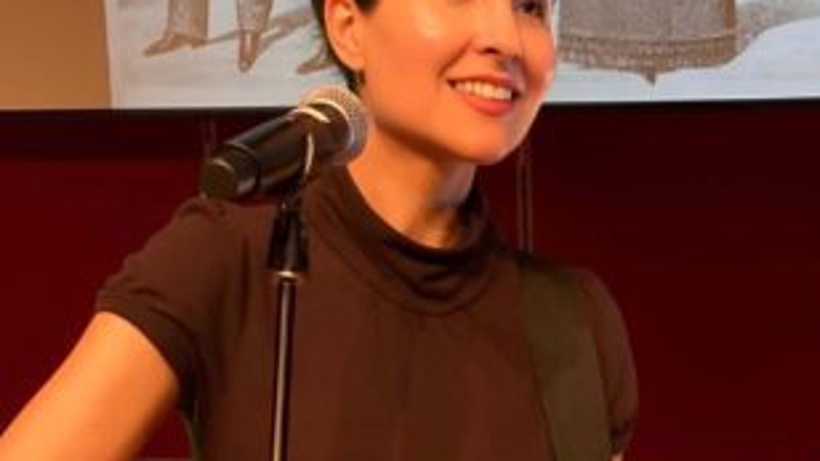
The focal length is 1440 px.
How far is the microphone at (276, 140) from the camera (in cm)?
101.1
